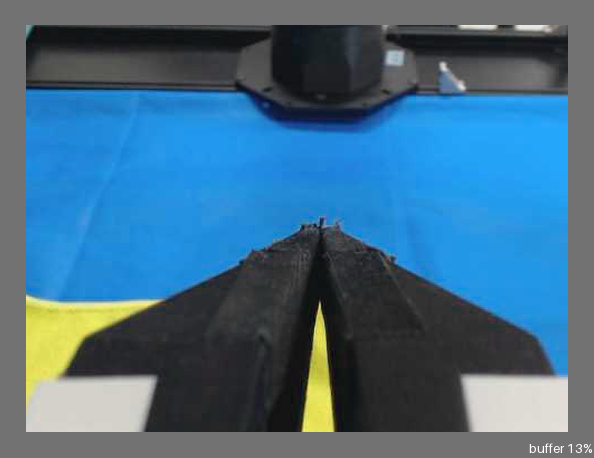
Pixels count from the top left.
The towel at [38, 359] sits 47.4cm from the camera.
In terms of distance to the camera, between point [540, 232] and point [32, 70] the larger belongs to point [32, 70].
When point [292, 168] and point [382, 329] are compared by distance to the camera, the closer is point [382, 329].
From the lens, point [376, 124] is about 73.3cm away.
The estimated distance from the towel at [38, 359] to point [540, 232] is 40.2cm.
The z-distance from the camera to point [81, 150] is 68.8cm.
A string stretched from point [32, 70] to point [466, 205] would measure 50.9cm.
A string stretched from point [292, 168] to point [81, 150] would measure 20.5cm.
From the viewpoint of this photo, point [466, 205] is 62.5cm away.
